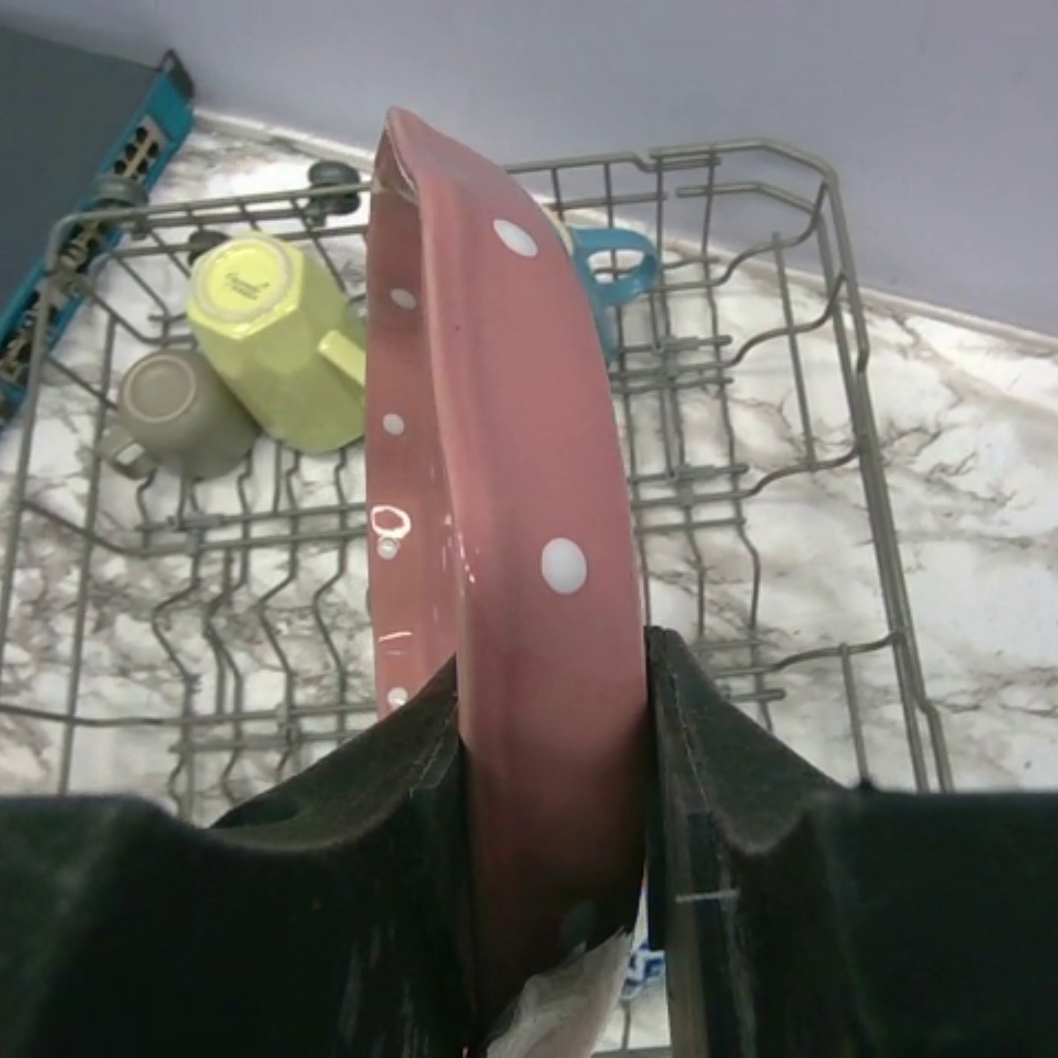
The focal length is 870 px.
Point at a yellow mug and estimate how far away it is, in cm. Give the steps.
Position in the image: (276, 329)
Edge pixels: (221, 243), (352, 439)
Size in the image = sqrt((352 - 221)^2 + (439 - 243)^2) = 236 px
True size: about 12.4 cm
Depth = focal length * true size / size in the image = 870 * 12.4 / 236 = 45.7 cm
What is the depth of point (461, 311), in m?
0.10
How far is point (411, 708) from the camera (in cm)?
10.7
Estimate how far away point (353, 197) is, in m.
0.49
